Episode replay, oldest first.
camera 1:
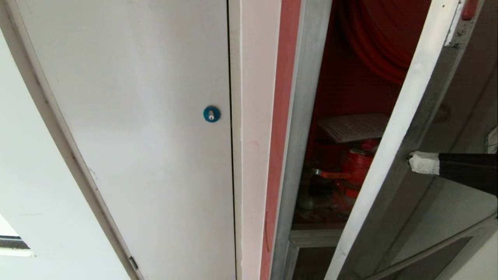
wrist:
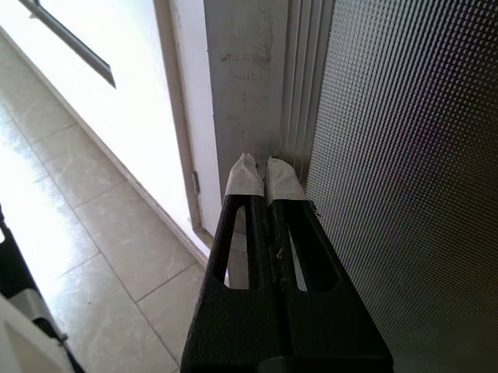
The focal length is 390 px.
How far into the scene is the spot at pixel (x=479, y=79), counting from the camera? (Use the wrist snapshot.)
Depth: 0.23 m.

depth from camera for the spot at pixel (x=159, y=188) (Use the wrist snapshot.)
I'd say 1.52 m.

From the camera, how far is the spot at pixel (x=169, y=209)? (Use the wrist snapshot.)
About 1.54 m from the camera.

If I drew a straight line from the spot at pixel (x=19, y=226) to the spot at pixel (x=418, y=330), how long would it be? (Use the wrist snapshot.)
It comes to 1.79 m.

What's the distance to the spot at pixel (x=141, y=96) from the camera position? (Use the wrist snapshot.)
1.14 m, roughly.

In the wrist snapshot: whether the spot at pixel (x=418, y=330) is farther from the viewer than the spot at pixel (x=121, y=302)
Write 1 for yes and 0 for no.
0

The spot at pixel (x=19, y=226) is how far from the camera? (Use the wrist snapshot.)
I'd estimate 1.71 m.

